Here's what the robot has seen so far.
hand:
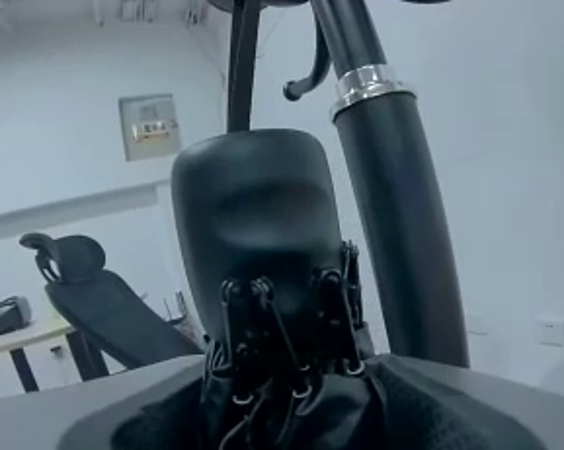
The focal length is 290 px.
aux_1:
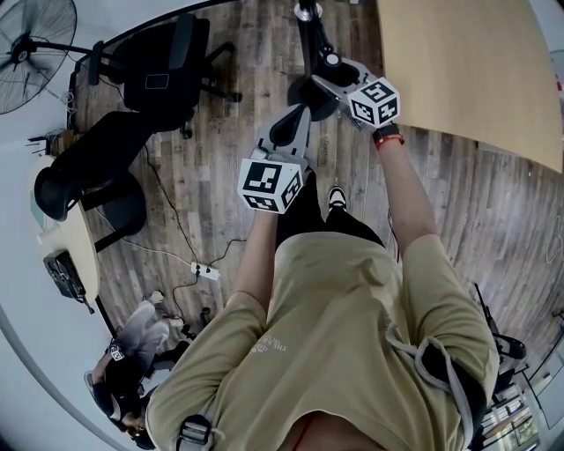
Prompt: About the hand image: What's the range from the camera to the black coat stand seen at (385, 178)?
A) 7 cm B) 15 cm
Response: B) 15 cm

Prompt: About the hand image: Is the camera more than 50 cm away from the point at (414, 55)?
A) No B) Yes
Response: B) Yes

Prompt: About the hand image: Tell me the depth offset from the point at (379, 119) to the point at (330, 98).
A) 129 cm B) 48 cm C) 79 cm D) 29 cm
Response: A) 129 cm

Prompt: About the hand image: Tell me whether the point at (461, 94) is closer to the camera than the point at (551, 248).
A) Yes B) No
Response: B) No

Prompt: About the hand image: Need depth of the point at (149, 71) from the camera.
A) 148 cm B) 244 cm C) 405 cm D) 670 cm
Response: B) 244 cm

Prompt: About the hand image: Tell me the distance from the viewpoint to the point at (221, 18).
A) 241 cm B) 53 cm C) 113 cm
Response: A) 241 cm

